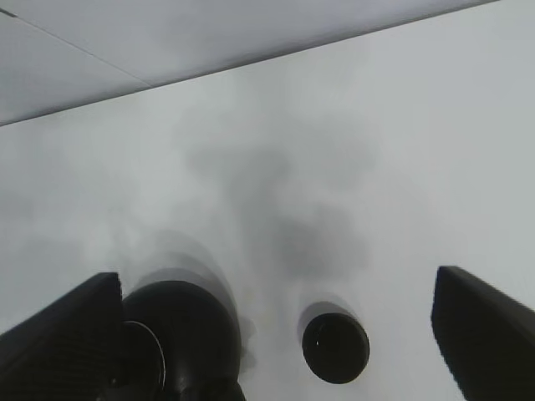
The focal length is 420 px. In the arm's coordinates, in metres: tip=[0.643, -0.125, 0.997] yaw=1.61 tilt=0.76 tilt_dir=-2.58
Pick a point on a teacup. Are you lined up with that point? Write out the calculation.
Teacup: at (335, 347)
Where the gripper would land, going straight down: (389, 301)
Error right in the picture ≈ -0.042 m
Error up in the picture ≈ -0.034 m
Picture right, in the arm's axes = (cos(yaw), sin(yaw)) = (cos(1.61), sin(1.61)) = (-0.039, 0.999)
Picture up, in the arm's axes = (-sin(yaw), cos(yaw)) = (-0.999, -0.039)
Move = error right × picture right + error up × picture up = -0.042 × (-0.039, 0.999) + (-0.034) × (-0.999, -0.039) = (0.036, -0.041) m
New position = tip + move = (0.643, -0.125) + (0.036, -0.041) = (0.679, -0.166) m
Length of the move = √(0.036² + (-0.041)²) = 0.055 m
Lined up (within 0.02 m)? 0.055 ≥ 0.02, so no
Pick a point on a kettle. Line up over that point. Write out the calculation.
Kettle: at (179, 342)
Where the gripper would land, going straight down: (389, 301)
Error right in the picture ≈ -0.146 m
Error up in the picture ≈ -0.029 m
Picture right, in the arm's axes = (cos(yaw), sin(yaw)) = (cos(1.61), sin(1.61)) = (-0.039, 0.999)
Picture up, in the arm's axes = (-sin(yaw), cos(yaw)) = (-0.999, -0.039)
Move = error right × picture right + error up × picture up = -0.146 × (-0.039, 0.999) + (-0.029) × (-0.999, -0.039) = (0.035, -0.145) m
New position = tip + move = (0.643, -0.125) + (0.035, -0.145) = (0.678, -0.270) m
Length of the move = √(0.035² + (-0.145)²) = 0.149 m
Already lined up (within 0.02 m)? 0.149 ≥ 0.02, so no
